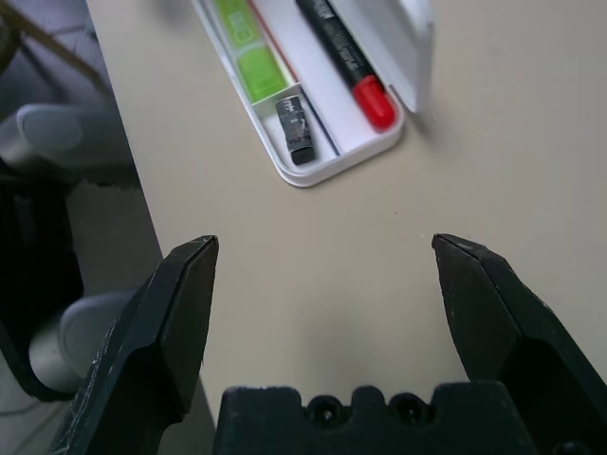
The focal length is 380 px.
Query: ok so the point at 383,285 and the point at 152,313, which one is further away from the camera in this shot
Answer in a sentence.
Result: Between the point at 152,313 and the point at 383,285, the one that lies farther from the camera is the point at 383,285.
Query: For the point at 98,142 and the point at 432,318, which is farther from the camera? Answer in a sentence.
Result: Depth comparison of the point at 98,142 and the point at 432,318: the farther is the point at 98,142.
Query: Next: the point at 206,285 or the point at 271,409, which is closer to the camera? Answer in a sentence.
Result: The nearer to the camera, of the point at 206,285 and the point at 271,409, is the point at 271,409.
